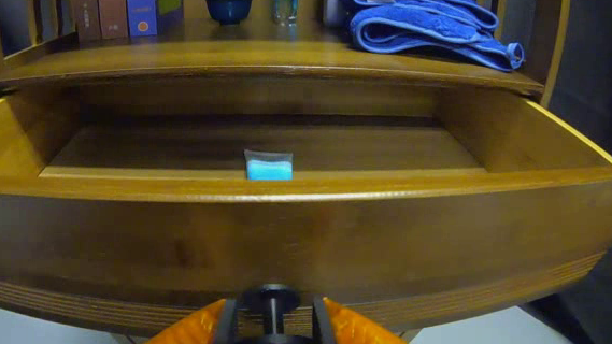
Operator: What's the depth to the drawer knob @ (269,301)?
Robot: Approximately 5.5 inches.
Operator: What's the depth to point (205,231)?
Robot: Approximately 4.9 inches.
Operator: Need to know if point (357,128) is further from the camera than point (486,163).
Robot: Yes.
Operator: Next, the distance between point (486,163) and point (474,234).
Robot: Approximately 9.9 inches.
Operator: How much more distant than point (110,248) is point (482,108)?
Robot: Approximately 9.1 inches.
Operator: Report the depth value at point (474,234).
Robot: Approximately 5.6 inches.
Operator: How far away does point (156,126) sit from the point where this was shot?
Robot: Approximately 15.9 inches.
